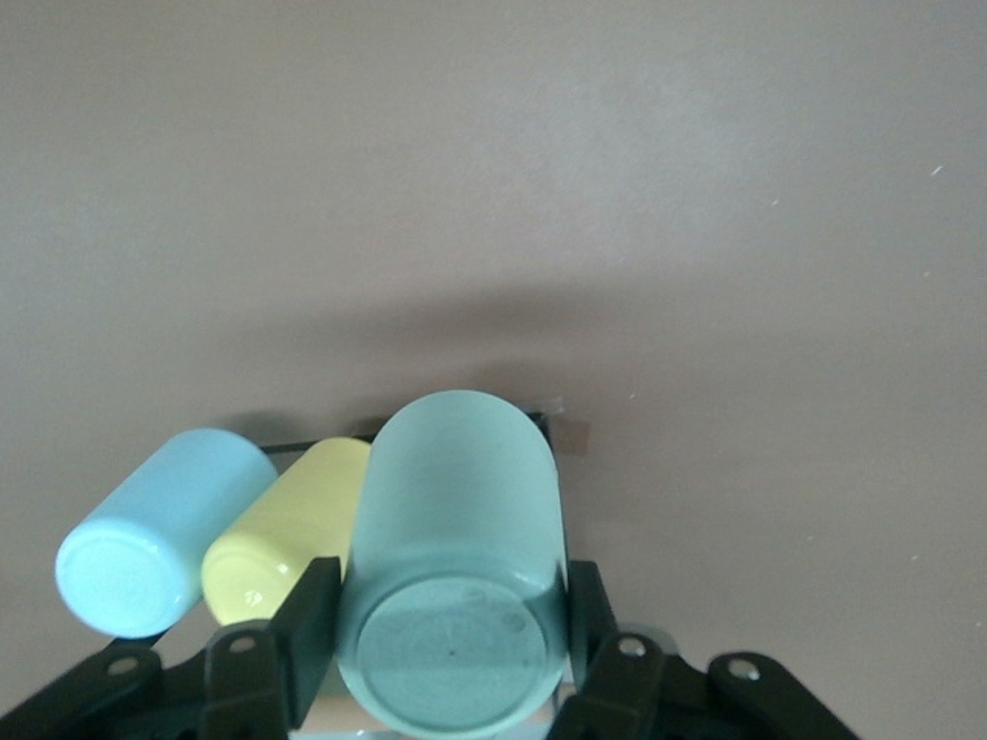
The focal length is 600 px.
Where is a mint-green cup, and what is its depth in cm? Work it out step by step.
Pixel: (451, 646)
Endpoints: (349, 565), (565, 565)
Size in pixels = 565 - 349 = 216 px
Actual size: about 5.5 cm
Depth = focal length * actual size / size in pixels = 600 * 5.5 / 216 = 15.3 cm
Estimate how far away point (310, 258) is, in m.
0.36
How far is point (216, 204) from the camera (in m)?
0.36
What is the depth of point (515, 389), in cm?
37.6
